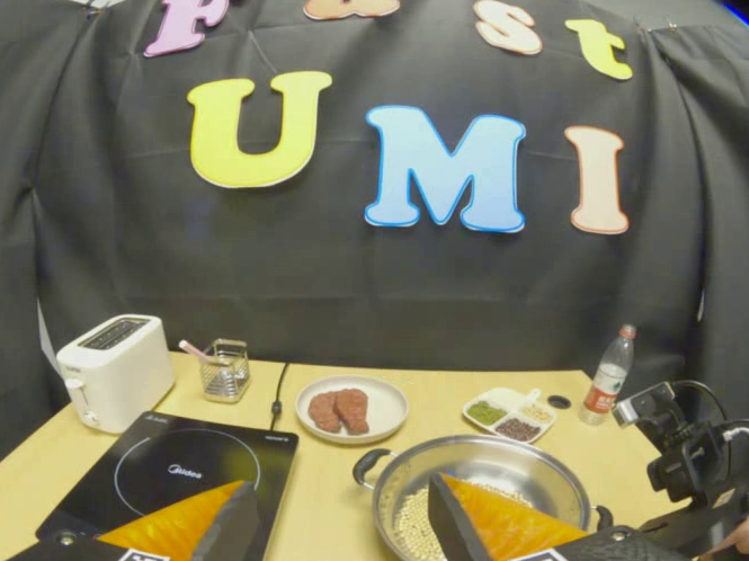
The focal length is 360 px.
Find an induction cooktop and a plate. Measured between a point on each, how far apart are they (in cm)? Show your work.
Induction cooktop: at (174, 456), depth ≈ 45.7 cm
Plate: at (384, 397), depth ≈ 74.8 cm
Gap across the image ≈ 34.4 cm
Depth gap = 74.8 − 45.7 = 29.1 cm
Total distance = √(gap across the image² + depth gap²) = √(34.4² + 29.1²) = 45.1 cm
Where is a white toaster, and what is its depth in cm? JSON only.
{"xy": [114, 363], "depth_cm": 52.0}
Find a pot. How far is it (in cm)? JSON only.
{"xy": [489, 462], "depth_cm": 49.9}
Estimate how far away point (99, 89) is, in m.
0.664
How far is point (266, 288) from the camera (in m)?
0.860
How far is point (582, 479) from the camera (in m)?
0.465
